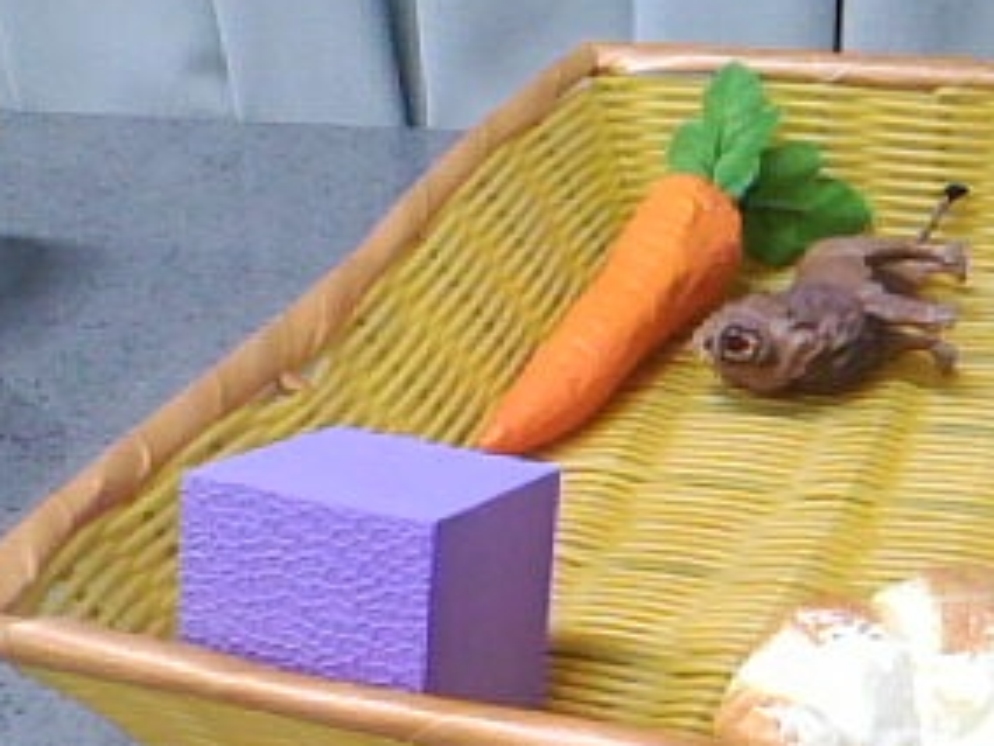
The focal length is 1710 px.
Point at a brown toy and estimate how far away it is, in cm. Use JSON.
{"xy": [827, 316], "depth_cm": 51.4}
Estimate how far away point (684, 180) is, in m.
0.56
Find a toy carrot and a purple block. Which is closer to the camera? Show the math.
Toy carrot: at (624, 313), depth ≈ 52.5 cm
Purple block: at (365, 565), depth ≈ 33.7 cm
Compare the depths: 33.7 < 52.5
Closer: purple block
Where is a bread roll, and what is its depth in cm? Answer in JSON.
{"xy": [974, 705], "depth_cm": 32.8}
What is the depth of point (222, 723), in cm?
32.9
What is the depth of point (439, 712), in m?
0.30
